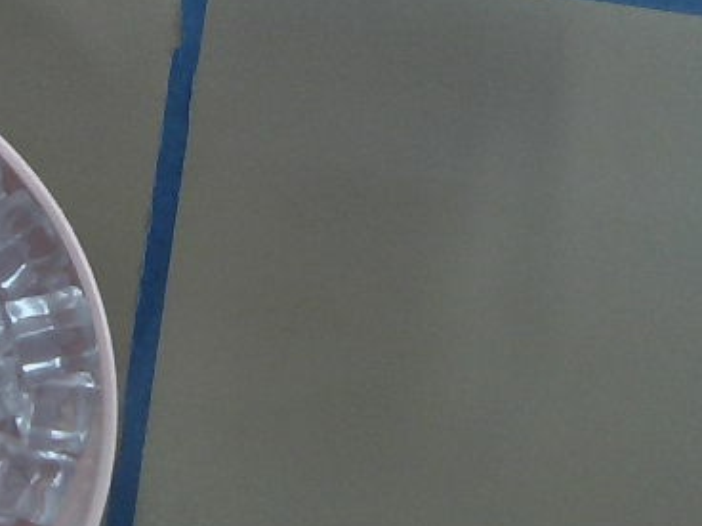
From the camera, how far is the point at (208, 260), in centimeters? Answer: Roughly 32.7 cm from the viewpoint.
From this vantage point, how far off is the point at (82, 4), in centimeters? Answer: Maybe 31.4 cm.
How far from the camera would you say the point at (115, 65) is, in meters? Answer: Depth: 0.317 m.
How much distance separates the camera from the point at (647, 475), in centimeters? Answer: The point at (647, 475) sits about 35.5 cm away.
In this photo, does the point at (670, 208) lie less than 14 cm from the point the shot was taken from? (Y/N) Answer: N
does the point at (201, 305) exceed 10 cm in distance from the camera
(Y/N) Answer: Y
